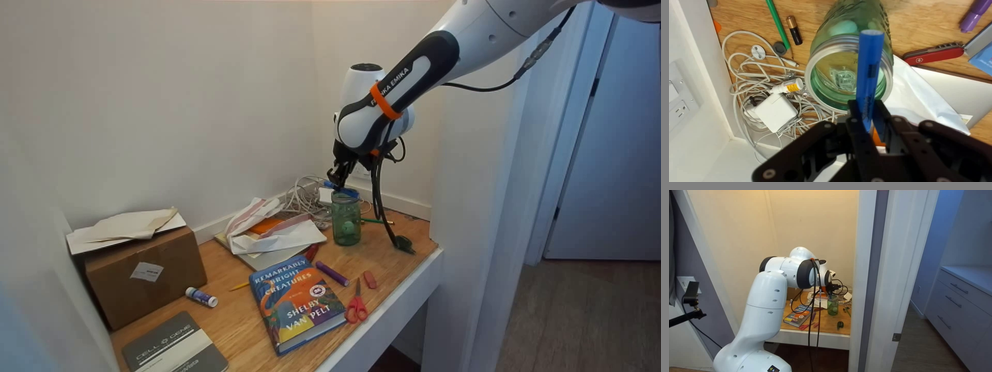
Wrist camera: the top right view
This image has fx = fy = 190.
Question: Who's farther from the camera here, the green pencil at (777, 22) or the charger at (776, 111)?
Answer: charger

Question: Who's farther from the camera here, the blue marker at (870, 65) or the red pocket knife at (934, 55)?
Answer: red pocket knife

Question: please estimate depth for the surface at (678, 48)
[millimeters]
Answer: 307

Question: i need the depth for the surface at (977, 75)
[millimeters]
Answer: 329

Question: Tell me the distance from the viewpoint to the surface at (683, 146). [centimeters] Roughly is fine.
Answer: 35

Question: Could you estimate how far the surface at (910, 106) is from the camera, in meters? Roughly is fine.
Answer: 0.36

